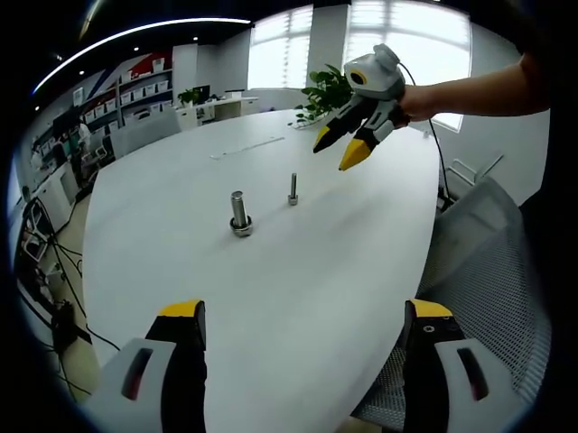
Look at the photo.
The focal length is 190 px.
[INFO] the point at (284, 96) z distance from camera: 126 inches
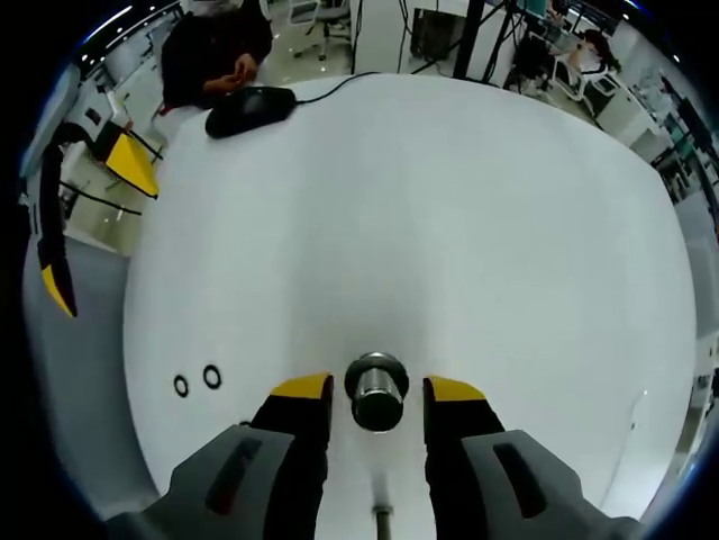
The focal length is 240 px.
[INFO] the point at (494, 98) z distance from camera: 8 inches
